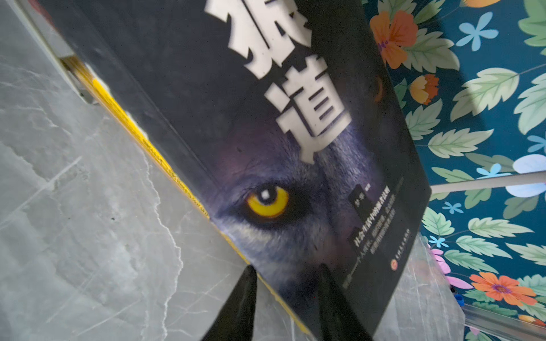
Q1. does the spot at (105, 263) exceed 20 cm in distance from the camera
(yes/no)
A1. no

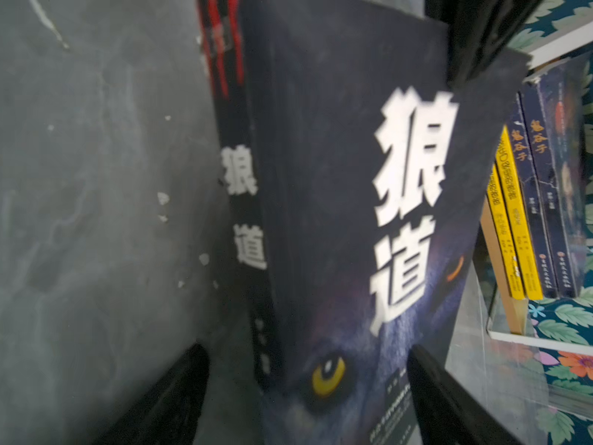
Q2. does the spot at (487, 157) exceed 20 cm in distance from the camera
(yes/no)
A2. no

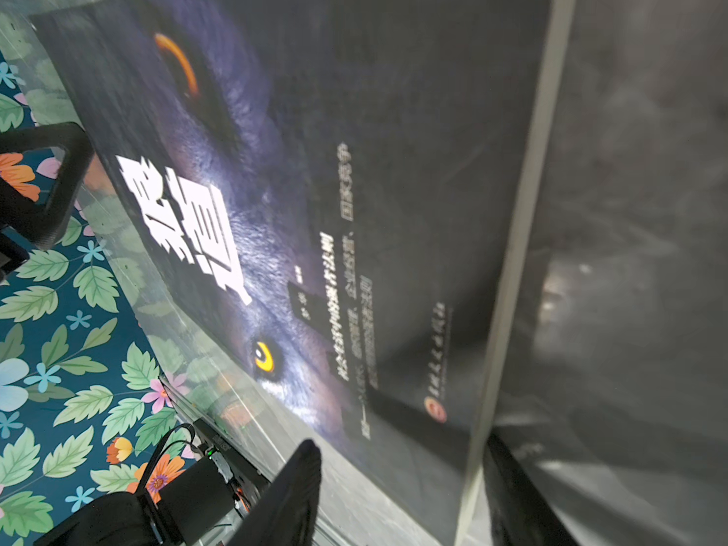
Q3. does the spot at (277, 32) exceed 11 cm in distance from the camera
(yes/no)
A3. no

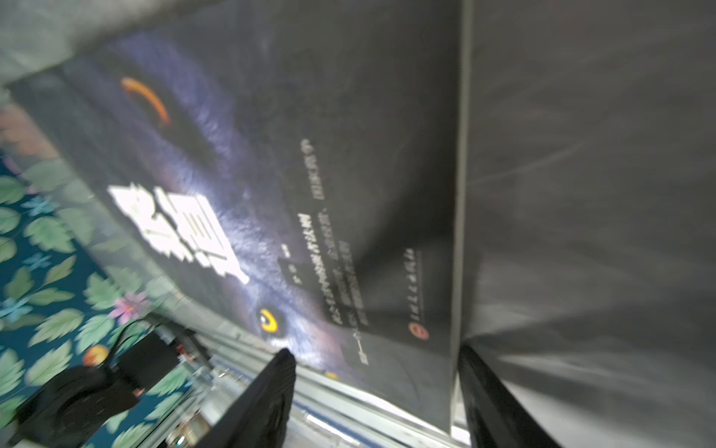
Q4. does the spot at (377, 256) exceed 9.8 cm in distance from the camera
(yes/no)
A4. no

